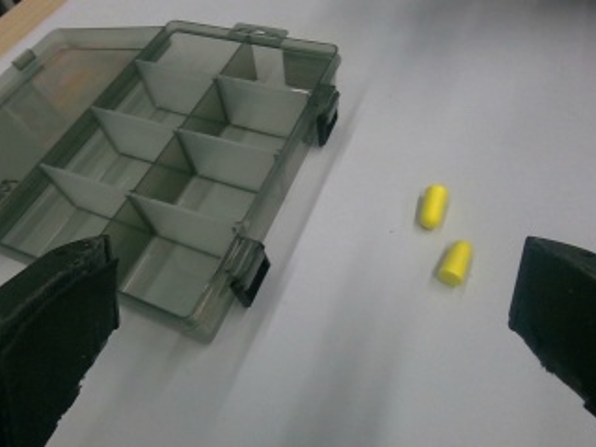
What distance separates the surface at (360, 30) from the camera? (Unit: millimetres) Just the number.
338

Report the depth value at the surface at (257, 356). (Unit: millimetres) Just the number.
201

Farther one, the surface at (405, 60) or the surface at (123, 203)?
surface at (405, 60)

Range to the surface at (8, 34)? (Unit: millimetres) Just the number.
381

Find the depth of the surface at (90, 416). (Unit: millimetres) Just the number.
188

Measure the surface at (90, 416) to the surface at (257, 356), straight line. (Unit: millimetres) Just the number.
85

Please estimate how far the surface at (123, 203) lies from the surface at (360, 30). (Unit: millimetres) Just the number.
246

